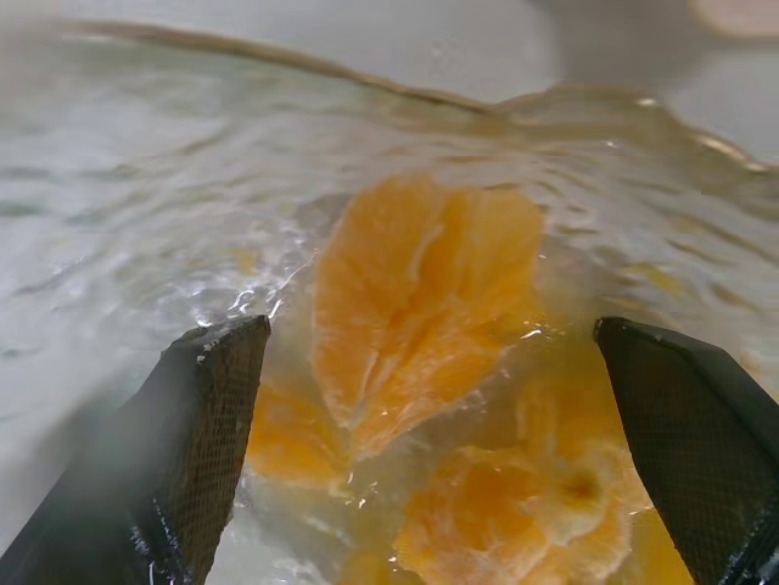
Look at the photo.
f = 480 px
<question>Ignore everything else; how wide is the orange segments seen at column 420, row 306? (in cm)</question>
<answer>Roughly 3.9 cm</answer>
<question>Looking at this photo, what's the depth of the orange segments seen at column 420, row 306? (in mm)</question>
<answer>Roughly 86 mm</answer>
